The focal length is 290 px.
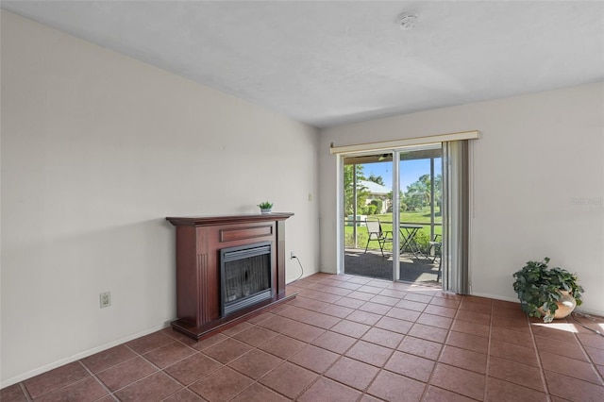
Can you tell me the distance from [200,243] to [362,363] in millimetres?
1676

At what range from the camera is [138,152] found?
2.59 metres

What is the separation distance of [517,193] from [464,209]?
1.89ft

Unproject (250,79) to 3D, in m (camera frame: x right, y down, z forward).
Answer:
(-0.52, -1.24, 2.99)

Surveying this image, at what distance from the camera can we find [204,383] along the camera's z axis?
194 cm

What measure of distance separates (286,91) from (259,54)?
86cm

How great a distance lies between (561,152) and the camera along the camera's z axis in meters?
3.23

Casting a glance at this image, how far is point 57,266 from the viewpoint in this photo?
2131 mm

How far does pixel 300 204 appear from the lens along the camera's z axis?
4.60 meters

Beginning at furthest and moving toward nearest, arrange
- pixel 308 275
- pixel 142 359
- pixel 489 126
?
1. pixel 308 275
2. pixel 489 126
3. pixel 142 359

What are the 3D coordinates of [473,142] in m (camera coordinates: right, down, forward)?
(2.16, -0.73, 3.70)

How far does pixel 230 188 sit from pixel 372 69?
1971 millimetres

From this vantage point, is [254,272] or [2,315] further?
[254,272]

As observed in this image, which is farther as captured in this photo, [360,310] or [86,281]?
[360,310]

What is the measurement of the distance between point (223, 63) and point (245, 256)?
1891 mm

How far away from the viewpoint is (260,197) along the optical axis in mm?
3863

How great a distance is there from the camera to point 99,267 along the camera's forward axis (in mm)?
2350

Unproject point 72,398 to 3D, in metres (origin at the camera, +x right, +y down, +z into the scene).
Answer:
(-1.40, 1.21, 1.79)

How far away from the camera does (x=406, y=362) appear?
2.18m

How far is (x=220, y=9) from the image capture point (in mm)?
1890

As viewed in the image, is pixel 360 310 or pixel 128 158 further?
pixel 360 310

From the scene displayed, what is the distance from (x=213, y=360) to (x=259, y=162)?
2.34 meters

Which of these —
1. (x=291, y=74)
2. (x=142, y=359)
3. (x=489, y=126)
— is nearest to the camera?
(x=142, y=359)
